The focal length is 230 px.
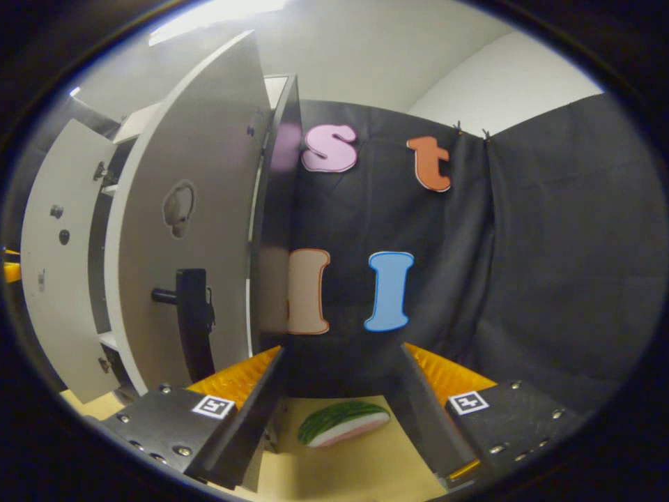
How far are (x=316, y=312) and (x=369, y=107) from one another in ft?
3.101

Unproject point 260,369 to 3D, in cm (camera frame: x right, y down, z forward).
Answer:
(-4.4, 7.9, 11.0)

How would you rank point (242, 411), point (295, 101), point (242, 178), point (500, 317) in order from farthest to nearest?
point (500, 317) → point (295, 101) → point (242, 178) → point (242, 411)

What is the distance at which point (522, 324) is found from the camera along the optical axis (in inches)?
20.94

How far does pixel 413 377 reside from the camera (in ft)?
0.332

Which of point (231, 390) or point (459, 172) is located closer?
point (231, 390)

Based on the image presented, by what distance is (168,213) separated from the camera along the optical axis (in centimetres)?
14.5

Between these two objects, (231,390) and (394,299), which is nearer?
(231,390)

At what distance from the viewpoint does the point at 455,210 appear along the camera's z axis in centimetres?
75.0

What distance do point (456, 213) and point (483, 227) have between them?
0.136m

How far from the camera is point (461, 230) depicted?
2.442 ft

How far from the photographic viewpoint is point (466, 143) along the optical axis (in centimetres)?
77.1

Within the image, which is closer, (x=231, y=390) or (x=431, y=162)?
(x=231, y=390)

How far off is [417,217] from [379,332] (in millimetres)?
480

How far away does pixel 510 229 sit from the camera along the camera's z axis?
0.660 meters

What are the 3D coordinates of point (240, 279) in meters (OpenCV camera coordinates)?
(-0.141, 0.048, 0.309)

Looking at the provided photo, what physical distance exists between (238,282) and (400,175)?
2.215 feet

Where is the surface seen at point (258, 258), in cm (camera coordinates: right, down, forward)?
(-11.8, 1.2, 33.1)

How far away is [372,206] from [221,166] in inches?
22.22

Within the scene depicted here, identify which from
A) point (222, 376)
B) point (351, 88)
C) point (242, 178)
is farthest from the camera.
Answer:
point (351, 88)

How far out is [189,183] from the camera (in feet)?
0.558

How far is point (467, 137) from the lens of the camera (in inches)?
30.78
